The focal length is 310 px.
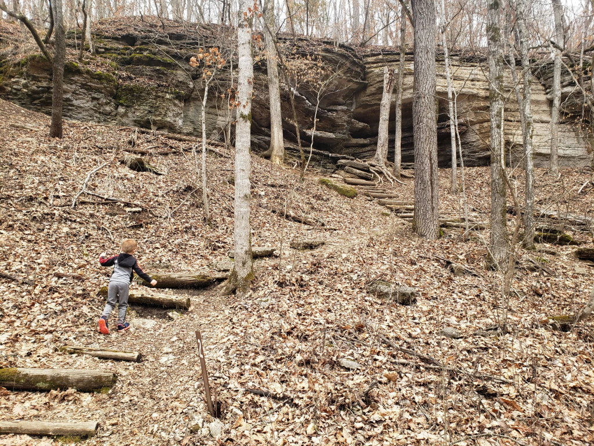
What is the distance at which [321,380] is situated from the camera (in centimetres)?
427

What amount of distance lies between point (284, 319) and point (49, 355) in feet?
11.5

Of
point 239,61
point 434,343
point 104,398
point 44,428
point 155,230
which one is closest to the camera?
point 44,428

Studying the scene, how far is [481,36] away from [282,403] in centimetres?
2976

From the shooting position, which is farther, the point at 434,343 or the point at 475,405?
the point at 434,343

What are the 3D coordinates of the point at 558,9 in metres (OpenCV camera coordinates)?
(15.34, -12.51, 18.30)

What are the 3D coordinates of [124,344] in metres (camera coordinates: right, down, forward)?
(-2.81, 1.98, 5.08)

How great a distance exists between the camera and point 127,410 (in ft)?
12.7

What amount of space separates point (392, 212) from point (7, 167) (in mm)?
13351

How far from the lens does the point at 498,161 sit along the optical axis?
6988mm

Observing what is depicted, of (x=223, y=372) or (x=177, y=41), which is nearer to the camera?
(x=223, y=372)

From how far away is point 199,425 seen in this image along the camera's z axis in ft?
12.0

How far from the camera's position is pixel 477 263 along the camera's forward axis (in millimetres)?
7914

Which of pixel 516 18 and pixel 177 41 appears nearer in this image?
pixel 516 18

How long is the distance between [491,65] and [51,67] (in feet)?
55.8

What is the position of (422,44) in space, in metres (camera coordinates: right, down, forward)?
(3.78, -5.39, 9.42)

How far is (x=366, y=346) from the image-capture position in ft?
16.1

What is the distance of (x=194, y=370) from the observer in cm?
454

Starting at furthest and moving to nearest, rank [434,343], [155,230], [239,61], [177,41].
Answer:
[177,41] → [155,230] → [239,61] → [434,343]

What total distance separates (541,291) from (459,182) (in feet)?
40.6

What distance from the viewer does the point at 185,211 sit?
9.98 m

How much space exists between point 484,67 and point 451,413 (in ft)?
70.0

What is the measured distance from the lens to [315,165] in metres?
19.3
